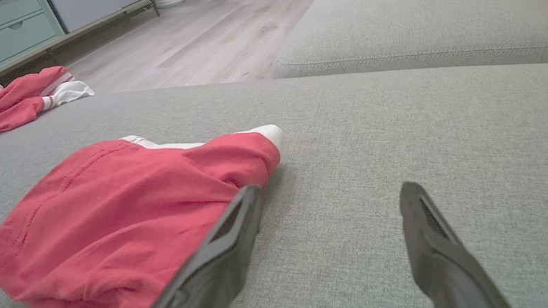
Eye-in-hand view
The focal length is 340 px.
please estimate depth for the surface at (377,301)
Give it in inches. ~6.9 inches.
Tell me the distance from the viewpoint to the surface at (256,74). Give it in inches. ~60.9 inches.
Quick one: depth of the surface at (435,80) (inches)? ~14.2 inches.
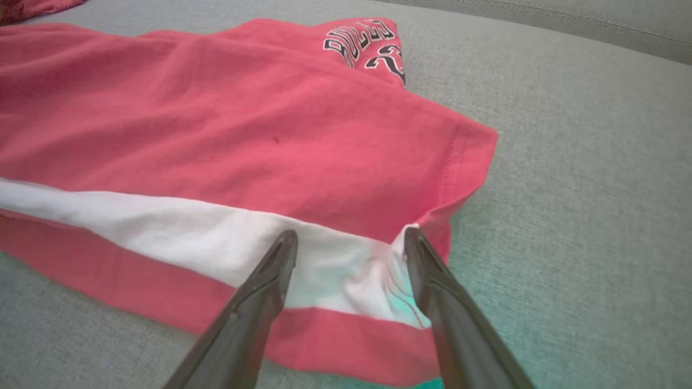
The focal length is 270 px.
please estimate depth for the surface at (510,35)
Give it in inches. ~9.0 inches.
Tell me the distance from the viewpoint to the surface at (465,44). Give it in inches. ~8.3 inches.
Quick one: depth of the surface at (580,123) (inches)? ~6.4 inches.
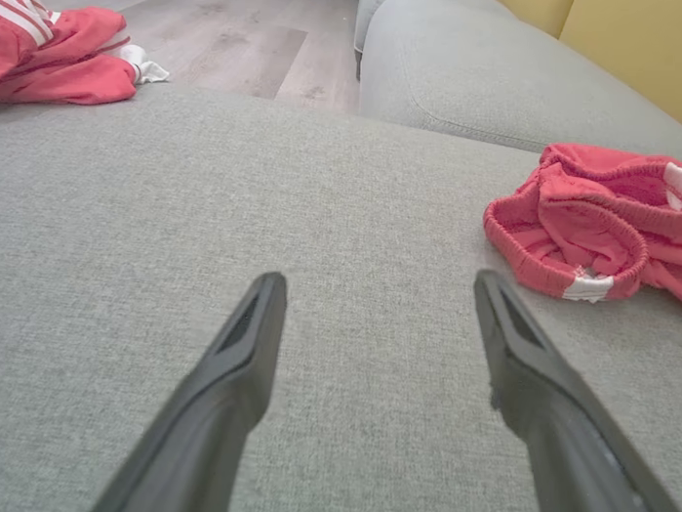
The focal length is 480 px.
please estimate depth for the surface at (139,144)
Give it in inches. ~12.4 inches.
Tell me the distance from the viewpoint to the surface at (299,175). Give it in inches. ~12.3 inches.
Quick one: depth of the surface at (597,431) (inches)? ~2.6 inches.
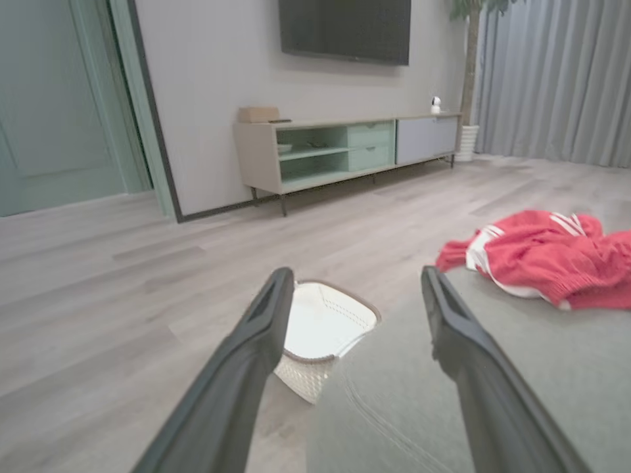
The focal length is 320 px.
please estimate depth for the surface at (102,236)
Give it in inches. ~71.4 inches.
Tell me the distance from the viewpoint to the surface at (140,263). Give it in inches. ~57.1 inches.
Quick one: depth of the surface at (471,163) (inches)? ~124.8 inches.
